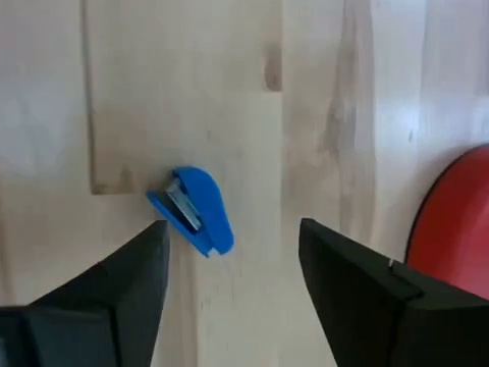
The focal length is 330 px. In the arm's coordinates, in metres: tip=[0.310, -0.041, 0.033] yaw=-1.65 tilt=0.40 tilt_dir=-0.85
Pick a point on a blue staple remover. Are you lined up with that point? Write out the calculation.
Blue staple remover: pixel (192, 211)
Where the gripper would land: (219, 224)
Error right in the picture ≈ -0.010 m
Error up in the picture ≈ 0.005 m
Picture right, in the arm's axes = (cos(yaw), sin(yaw)) = (cos(-1.65), sin(-1.65)) = (-0.079, -0.997)
Picture up, in the arm's axes = (-sin(yaw), cos(yaw)) = (0.997, -0.079)
Move = error right * picture right + error up * picture up = -0.010 * (-0.079, -0.997) + 0.005 * (0.997, -0.079) = (0.006, 0.010) m
Target = tip + move = (0.310, -0.041) + (0.006, 0.010) = (0.316, -0.031) m
Length of the move = sqrt(0.006^2 + 0.010^2) = 0.012 m
Lined up (within 0.02 m)? 0.012 < 0.02, so yes
